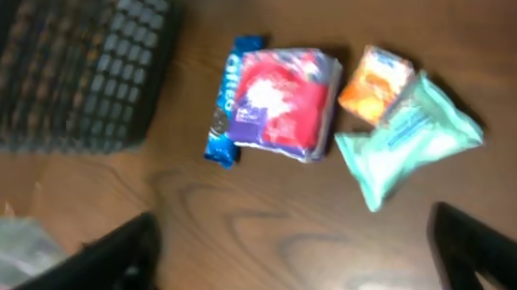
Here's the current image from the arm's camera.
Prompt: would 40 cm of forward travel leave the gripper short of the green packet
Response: nope

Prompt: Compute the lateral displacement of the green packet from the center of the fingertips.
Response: right 12.4 cm

